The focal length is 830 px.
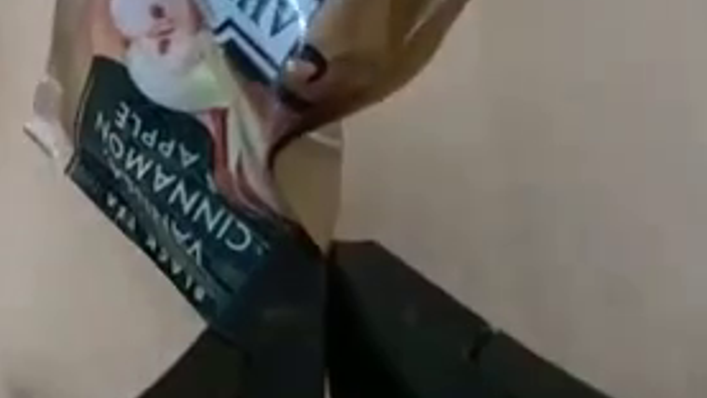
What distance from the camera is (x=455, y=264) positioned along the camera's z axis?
0.419ft

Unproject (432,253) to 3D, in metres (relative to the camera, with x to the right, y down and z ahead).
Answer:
(0.011, 0.008, 0.129)

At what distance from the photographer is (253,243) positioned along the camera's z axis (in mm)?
105

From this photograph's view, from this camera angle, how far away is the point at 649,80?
0.128m

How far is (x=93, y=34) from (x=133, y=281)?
0.047m

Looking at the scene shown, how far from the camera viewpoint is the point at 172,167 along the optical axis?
0.362 feet

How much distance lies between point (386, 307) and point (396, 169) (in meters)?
0.055

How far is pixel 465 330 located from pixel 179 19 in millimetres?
59

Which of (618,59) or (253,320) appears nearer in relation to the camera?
(253,320)

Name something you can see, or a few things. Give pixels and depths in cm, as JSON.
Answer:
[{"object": "beige cinnamon-apple tea packet", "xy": [238, 8], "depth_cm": 10.5}]

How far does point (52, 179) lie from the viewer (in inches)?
6.13

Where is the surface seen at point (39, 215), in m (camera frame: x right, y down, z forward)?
(-0.061, 0.003, 0.154)

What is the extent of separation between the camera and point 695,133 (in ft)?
0.405

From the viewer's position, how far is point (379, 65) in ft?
0.339

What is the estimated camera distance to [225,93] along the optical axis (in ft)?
0.349

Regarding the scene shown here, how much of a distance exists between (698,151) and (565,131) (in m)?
0.018

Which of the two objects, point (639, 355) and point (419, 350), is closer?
point (419, 350)
